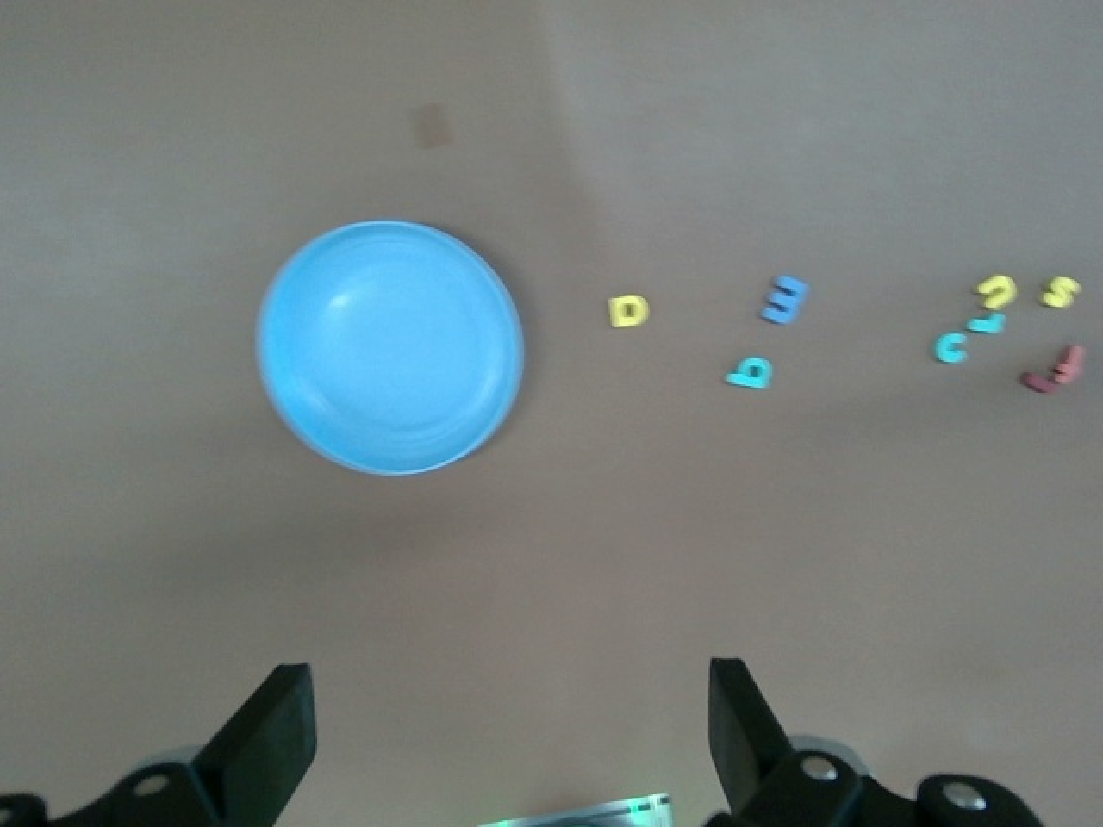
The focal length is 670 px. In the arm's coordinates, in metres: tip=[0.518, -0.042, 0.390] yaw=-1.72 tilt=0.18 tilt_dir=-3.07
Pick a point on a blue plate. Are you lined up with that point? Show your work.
Blue plate: pixel (392, 345)
Going straight down, the gripper lands at: (524, 371)
Gap right in the picture: about -0.105 m
Gap up in the picture: about 0.026 m
Picture right, in the arm's axes = (cos(yaw), sin(yaw)) = (cos(-1.72), sin(-1.72)) = (-0.149, -0.989)
Picture up, in the arm's axes = (-sin(yaw), cos(yaw)) = (0.989, -0.149)
Move = gap right * picture right + gap up * picture up = -0.105 * (-0.149, -0.989) + 0.026 * (0.989, -0.149) = (0.041, 0.100) m
New position = tip + move = (0.518, -0.042) + (0.041, 0.100) = (0.559, 0.058) m
Length of the move = sqrt(0.041^2 + 0.100^2) = 0.108 m
Lined up (within 0.02 m)? 0.108 >= 0.02, so no
